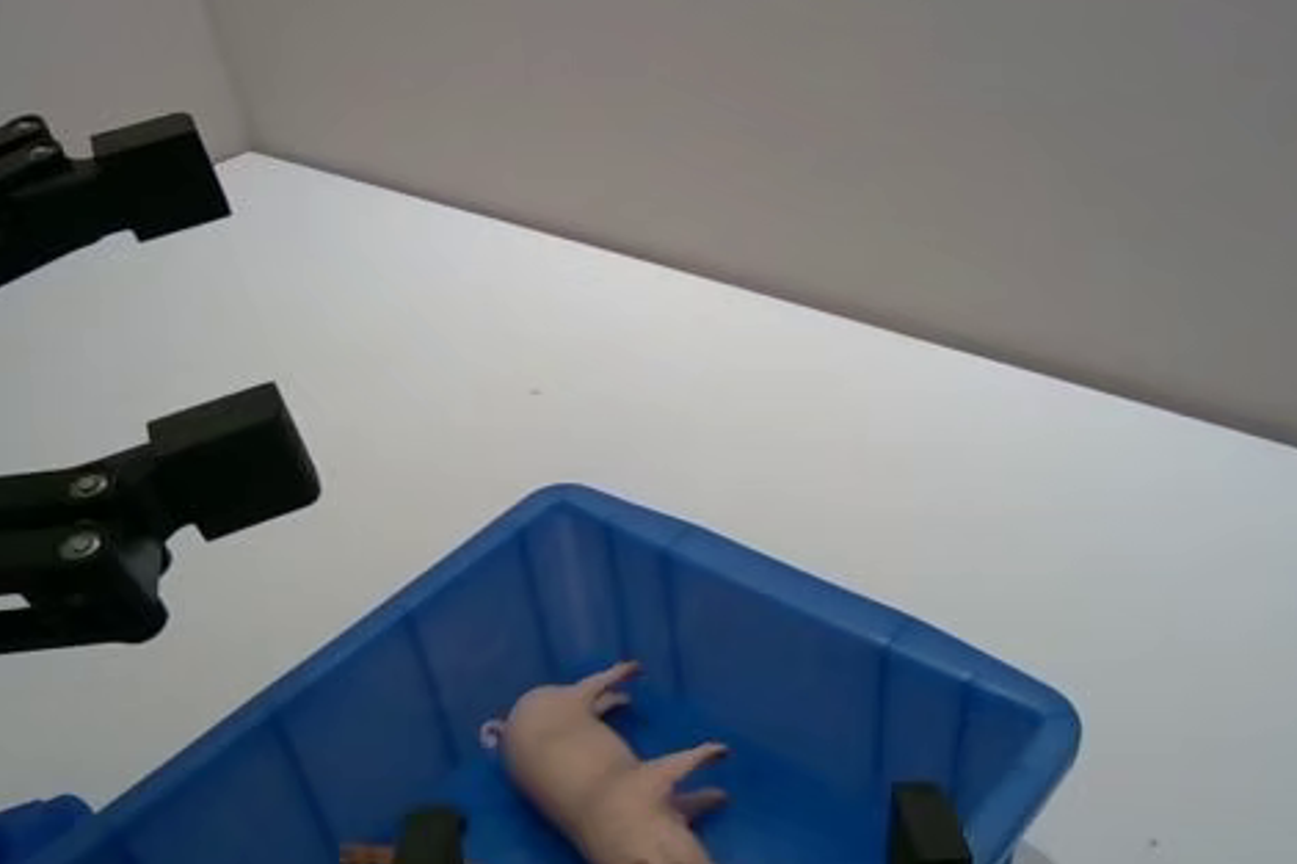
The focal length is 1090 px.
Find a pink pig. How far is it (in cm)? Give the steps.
Pixel: (608, 799)
Opposite edges: (575, 841), (711, 742)
Span in the image = √((711 - 575)² + (841 - 742)²) = 168 px
Actual span ≈ 5.0 cm
Distance = focal length · actual span / span in the image = 1090 · 5.0 / 168 = 32.4 cm
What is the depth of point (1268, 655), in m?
0.358
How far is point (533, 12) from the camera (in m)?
0.601
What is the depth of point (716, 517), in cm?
44.6
